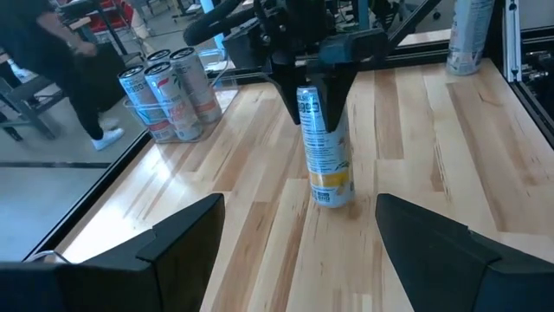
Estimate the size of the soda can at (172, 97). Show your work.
Actual size ~ 16.3 cm
Opposite edges: (154, 65), (195, 138)
Apparent size = sqrt((195 - 154)**2 + (138 - 65)**2) = 84 px
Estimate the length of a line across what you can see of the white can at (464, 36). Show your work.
Actual size ~ 6.1 cm
Opposite edges: (451, 34), (485, 39)
Apparent size = sqrt((485 - 451)**2 + (39 - 34)**2) = 34 px
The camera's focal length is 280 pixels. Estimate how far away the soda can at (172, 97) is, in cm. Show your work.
Distance = focal length * actual size / apparent size = 280 * 16.3 / 84 = 54.3 cm
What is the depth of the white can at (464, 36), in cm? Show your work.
Distance = focal length * actual size / apparent size = 280 * 6.1 / 34 = 50.2 cm
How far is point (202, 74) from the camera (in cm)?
59.1
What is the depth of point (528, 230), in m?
0.303
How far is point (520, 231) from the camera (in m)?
0.303
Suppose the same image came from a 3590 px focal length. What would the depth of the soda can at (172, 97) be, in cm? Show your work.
Distance = focal length * actual size / apparent size = 3590 * 16.3 / 84 = 696.6 cm
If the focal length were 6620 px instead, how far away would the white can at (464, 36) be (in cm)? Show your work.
Distance = focal length * actual size / apparent size = 6620 * 6.1 / 34 = 1187.7 cm
